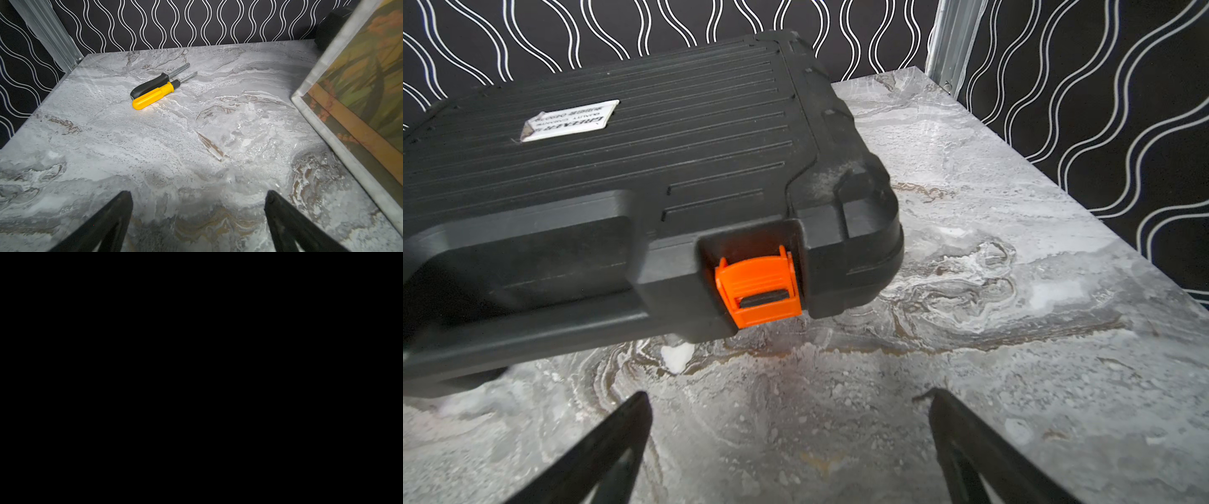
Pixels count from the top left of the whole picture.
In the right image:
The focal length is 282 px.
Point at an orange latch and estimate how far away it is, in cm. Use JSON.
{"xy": [758, 289], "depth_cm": 13.7}
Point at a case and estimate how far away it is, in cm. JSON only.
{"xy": [621, 175], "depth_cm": 15.7}
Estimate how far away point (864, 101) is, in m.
0.356
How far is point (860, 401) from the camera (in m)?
0.144
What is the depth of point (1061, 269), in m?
0.177
